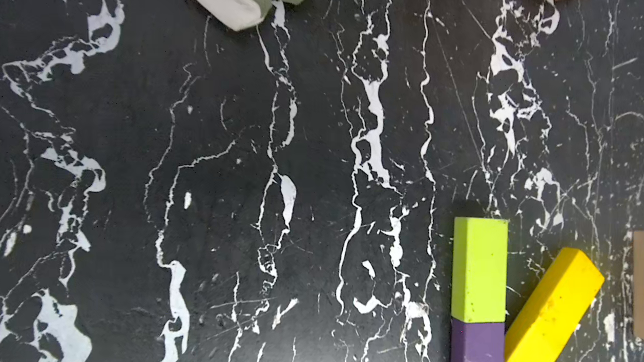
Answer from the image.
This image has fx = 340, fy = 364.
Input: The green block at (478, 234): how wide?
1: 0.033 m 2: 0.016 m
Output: 1
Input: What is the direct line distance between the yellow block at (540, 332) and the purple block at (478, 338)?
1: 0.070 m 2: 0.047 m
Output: 2
